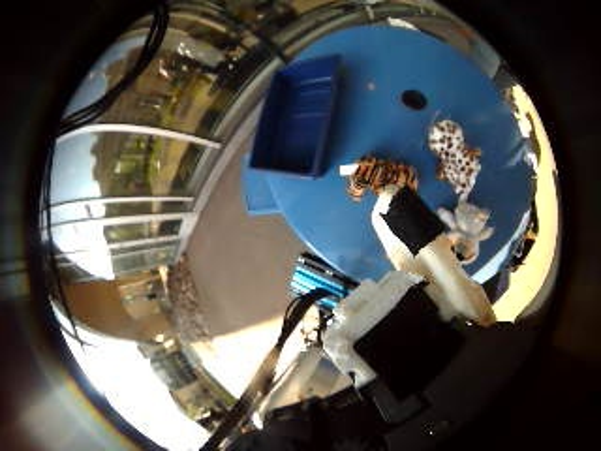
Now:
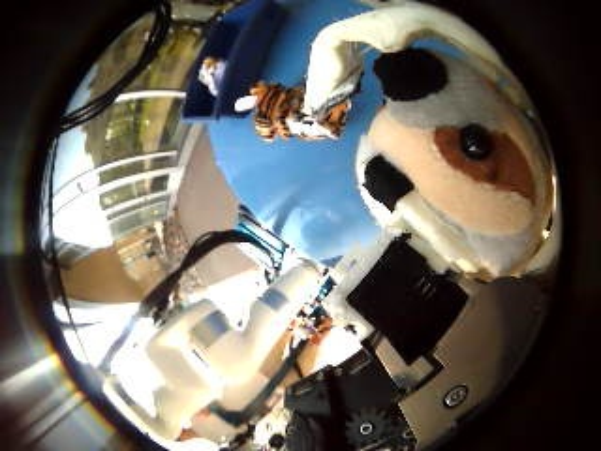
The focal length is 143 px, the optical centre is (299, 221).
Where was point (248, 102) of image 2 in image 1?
[352, 169]
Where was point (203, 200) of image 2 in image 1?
[219, 248]
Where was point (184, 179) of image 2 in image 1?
[198, 227]
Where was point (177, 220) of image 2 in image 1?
[186, 266]
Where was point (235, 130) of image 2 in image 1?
[308, 187]
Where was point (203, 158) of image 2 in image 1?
[221, 207]
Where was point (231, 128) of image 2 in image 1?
[303, 185]
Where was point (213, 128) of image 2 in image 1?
[276, 182]
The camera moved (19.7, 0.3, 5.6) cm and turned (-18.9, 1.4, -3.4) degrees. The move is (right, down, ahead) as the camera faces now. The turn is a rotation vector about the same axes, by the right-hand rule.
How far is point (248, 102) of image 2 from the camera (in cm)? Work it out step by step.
In image 1: (352, 169)
Lens distortion: too large to triangulate
Depth by eye ≈ 18.2 cm
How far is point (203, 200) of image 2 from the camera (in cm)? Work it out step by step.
In image 1: (219, 248)
Lens distortion: too large to triangulate
Depth by eye ≈ 209.0 cm
